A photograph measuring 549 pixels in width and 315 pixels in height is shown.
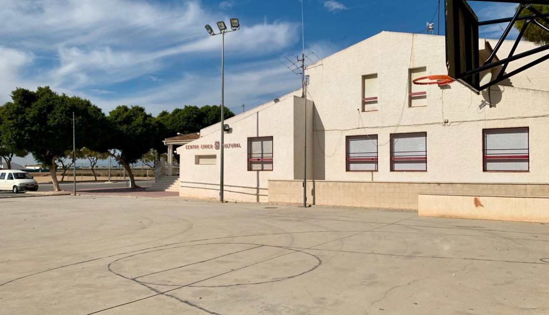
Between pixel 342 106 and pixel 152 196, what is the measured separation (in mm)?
15036

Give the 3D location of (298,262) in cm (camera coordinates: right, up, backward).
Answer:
(45, -198, -801)

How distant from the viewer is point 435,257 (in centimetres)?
845

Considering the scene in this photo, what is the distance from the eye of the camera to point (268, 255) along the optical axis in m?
8.72

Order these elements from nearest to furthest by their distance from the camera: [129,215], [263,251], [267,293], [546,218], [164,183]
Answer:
[267,293] < [263,251] < [546,218] < [129,215] < [164,183]

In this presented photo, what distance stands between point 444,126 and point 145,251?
16268 millimetres

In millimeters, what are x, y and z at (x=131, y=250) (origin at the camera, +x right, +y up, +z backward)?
(-3138, -2039, -9320)

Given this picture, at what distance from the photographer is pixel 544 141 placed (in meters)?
18.4

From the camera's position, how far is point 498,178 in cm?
1947

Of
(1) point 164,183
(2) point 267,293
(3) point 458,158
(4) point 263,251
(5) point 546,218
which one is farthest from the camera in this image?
(1) point 164,183

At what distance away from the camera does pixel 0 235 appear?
1186 cm

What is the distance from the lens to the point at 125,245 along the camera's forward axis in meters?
9.96

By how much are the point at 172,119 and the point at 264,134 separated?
1322 inches

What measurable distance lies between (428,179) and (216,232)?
13072 mm

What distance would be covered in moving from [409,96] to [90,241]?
1692 centimetres

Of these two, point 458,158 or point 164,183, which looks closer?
point 458,158

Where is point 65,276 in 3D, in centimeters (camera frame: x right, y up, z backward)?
(-345, -196, -703)

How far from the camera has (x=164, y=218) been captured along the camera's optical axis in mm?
15359

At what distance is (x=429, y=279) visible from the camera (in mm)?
6762

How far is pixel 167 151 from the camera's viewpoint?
4906cm

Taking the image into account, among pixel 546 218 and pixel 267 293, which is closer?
pixel 267 293

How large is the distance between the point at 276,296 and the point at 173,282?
1.76 m

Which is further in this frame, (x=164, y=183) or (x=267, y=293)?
(x=164, y=183)
